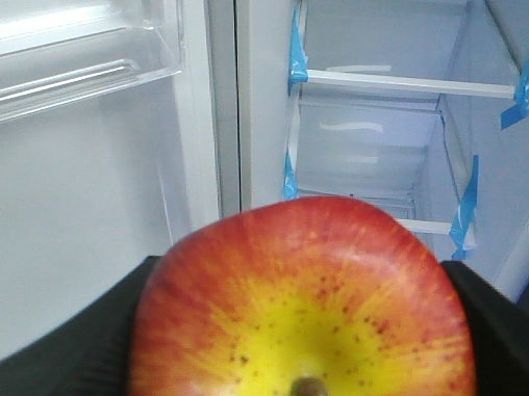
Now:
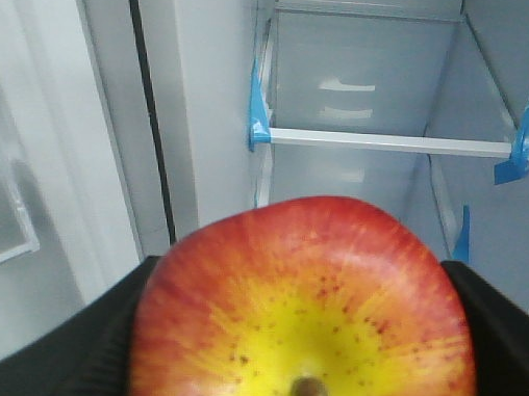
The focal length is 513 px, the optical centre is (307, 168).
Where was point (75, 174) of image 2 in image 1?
[188, 51]
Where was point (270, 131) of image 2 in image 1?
[307, 72]
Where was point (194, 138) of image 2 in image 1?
[255, 56]
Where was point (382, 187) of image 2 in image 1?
[399, 150]
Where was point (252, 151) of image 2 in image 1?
[289, 93]
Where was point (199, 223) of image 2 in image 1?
[254, 134]
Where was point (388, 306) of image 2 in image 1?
moved
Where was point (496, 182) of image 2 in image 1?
[502, 127]
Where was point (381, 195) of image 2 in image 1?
[397, 158]
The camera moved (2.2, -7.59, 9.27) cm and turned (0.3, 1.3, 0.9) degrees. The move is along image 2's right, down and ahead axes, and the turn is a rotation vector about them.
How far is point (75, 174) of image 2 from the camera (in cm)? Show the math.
In image 1: (188, 51)
Lens distortion: small
With the camera's turn undone = (188, 51) rotated by (-0.3, -1.3, -0.9) degrees = (174, 55)
Parallax in y = 55 − 174 = -119 px
Pixels from centre = 55 − 168 = -113 px
Depth = (focal length × move down − pixels from centre × move ahead) ÷ parallax = (513 × (-7.59) − (-113) × 9.27) ÷ (-119) = (-3893.67 − (-1047.51)) ÷ (-119) = -2846.16 ÷ (-119) = 23.9 cm
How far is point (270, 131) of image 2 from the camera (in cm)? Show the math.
In image 1: (307, 72)
Lens distortion: small
With the camera's turn undone = (307, 72) rotated by (-0.3, -1.3, -0.9) degrees = (294, 75)
Parallax in y = 75 − 131 = -56 px
Pixels from centre = 75 − 168 = -93 px
Depth = (focal length × move down − pixels from centre × move ahead) ÷ parallax = (513 × (-7.59) − (-93) × 9.27) ÷ (-56) = (-3893.67 − (-862.11)) ÷ (-56) = -3031.56 ÷ (-56) = 54.1 cm
